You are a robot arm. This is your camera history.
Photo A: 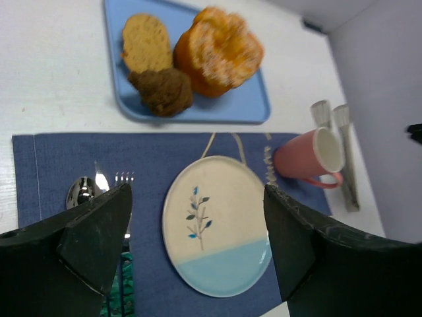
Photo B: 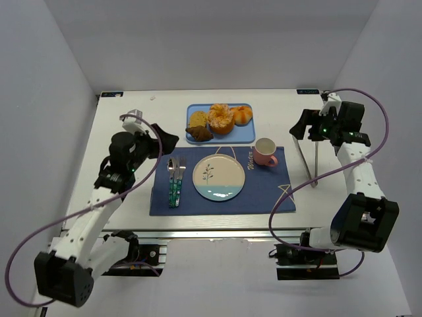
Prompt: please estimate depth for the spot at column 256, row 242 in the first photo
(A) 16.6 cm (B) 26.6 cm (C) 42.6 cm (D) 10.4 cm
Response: C

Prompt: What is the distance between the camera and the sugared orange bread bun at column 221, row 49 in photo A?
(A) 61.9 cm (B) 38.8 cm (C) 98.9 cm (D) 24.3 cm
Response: B

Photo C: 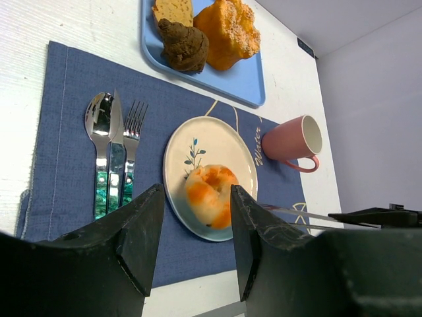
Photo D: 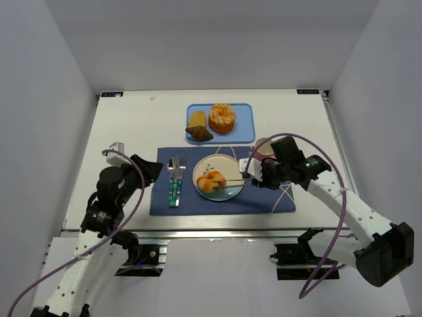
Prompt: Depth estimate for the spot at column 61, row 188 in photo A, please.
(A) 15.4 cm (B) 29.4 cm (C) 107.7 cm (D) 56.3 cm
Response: B

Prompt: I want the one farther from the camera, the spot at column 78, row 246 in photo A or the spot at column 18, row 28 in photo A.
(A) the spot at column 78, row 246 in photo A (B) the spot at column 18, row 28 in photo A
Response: B

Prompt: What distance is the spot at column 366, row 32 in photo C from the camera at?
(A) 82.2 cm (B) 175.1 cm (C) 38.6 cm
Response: A

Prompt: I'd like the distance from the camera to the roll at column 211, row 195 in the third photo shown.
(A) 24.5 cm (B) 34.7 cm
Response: B

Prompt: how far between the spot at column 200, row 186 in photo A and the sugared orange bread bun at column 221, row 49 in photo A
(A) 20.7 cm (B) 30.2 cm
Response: A

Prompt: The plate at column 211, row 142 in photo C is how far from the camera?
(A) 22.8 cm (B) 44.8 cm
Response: B

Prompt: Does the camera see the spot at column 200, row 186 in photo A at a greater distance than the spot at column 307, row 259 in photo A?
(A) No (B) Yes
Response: B

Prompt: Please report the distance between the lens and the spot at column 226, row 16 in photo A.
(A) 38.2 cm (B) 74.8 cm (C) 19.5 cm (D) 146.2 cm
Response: A

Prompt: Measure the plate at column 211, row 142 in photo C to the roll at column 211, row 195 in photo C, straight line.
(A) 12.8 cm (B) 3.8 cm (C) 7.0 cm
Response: A

